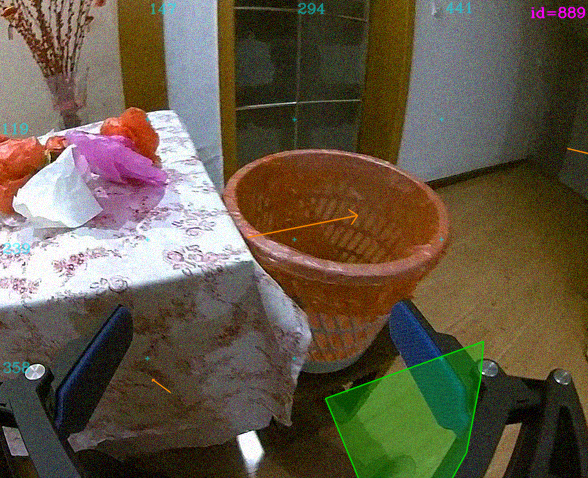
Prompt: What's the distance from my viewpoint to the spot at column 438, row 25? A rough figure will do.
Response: about 1.35 m

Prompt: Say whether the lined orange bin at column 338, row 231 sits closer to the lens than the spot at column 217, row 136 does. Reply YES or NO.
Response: YES

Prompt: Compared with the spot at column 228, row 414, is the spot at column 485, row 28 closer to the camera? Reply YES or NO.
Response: NO

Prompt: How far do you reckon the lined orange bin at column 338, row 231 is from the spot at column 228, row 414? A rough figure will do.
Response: about 0.36 m

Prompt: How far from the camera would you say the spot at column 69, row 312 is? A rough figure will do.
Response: about 0.20 m

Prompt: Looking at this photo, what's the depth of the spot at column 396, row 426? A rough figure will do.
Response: about 0.81 m

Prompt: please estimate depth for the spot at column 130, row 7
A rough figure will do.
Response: about 0.71 m

